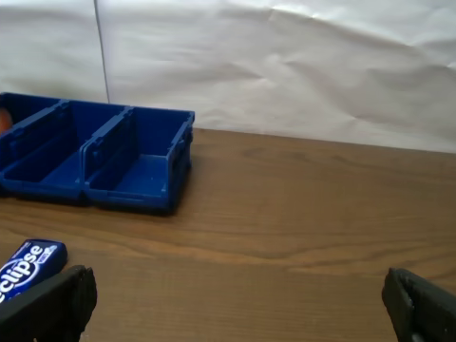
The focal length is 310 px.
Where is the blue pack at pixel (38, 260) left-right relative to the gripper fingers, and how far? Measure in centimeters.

18 to the left

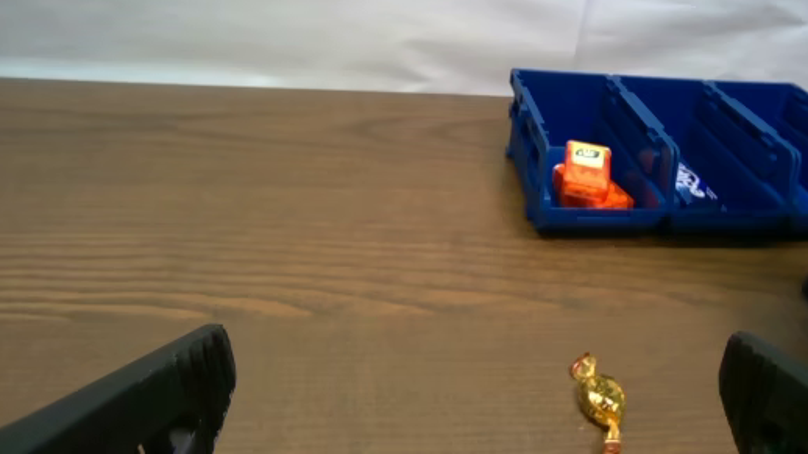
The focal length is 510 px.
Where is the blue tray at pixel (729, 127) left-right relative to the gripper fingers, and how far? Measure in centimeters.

21 to the right

